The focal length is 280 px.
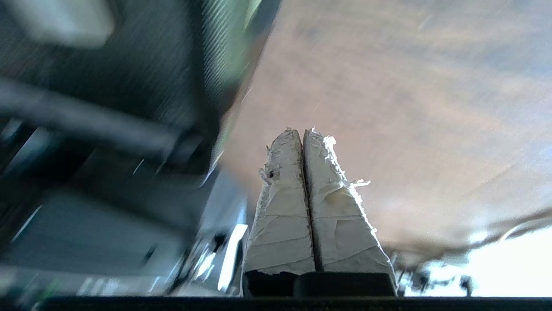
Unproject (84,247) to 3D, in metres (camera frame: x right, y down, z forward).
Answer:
(-0.202, 0.092, 0.290)

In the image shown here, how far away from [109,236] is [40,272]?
65mm

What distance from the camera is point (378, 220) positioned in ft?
2.05

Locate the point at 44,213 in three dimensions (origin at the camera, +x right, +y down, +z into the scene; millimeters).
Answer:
(-230, 53, 273)

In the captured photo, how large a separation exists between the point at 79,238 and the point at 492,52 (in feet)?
1.39

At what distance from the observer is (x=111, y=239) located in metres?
0.31

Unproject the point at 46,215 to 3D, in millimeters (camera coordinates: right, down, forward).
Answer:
(-227, 56, 274)

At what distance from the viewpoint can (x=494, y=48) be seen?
227 millimetres

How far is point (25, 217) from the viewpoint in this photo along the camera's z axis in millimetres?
264

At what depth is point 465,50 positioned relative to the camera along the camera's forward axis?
0.23 metres

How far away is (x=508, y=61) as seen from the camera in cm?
23.5

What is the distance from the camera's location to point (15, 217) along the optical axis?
0.26 metres

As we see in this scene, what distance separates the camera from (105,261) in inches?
11.91

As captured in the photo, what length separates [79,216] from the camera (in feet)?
0.97
